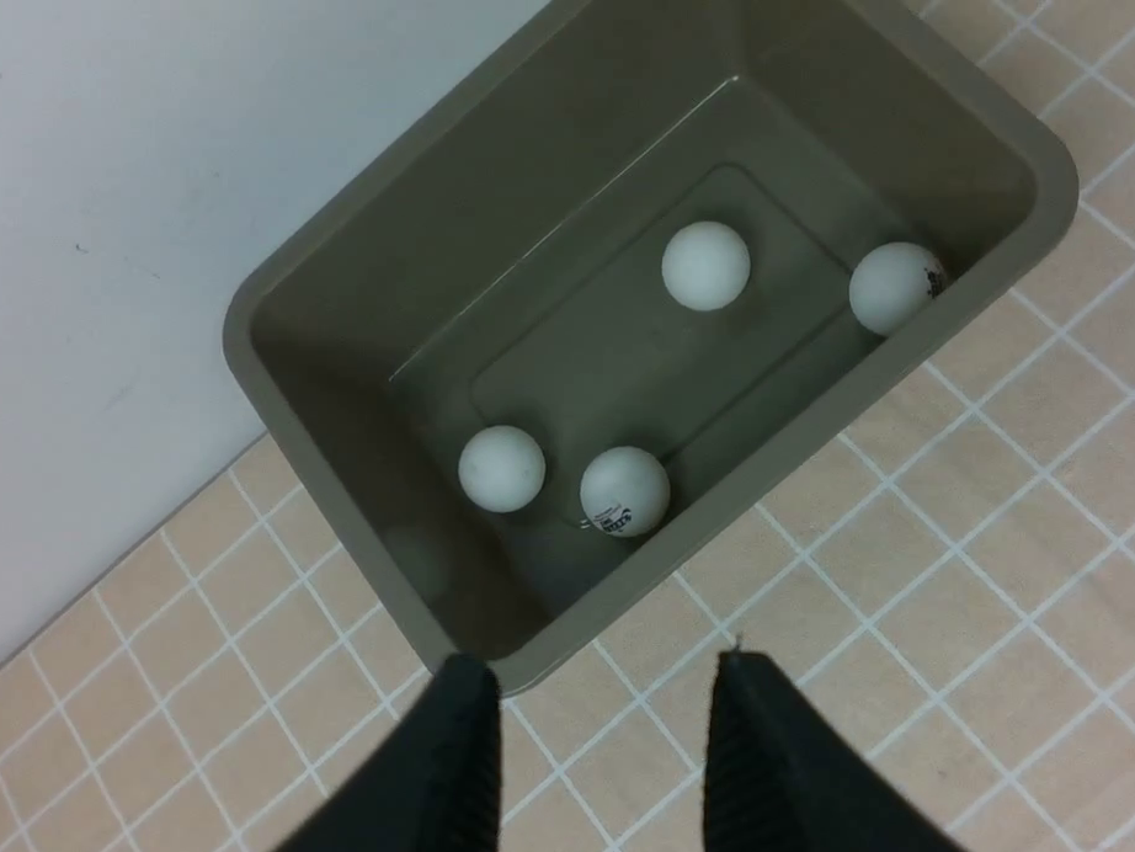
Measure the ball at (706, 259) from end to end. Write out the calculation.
Physical size: about 4.0 cm
Edge pixels: (706, 222), (706, 310)
Size in the image = 310 - 222 = 88 px
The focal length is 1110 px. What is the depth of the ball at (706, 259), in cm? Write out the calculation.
Depth = focal length * physical size / size in the image = 1110 * 4.0 / 88 = 50.5 cm
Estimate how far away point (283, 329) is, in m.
0.500
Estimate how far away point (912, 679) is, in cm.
45.8
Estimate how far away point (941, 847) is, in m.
0.080
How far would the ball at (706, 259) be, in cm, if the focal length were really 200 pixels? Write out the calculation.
Depth = focal length * physical size / size in the image = 200 * 4.0 / 88 = 9.1 cm
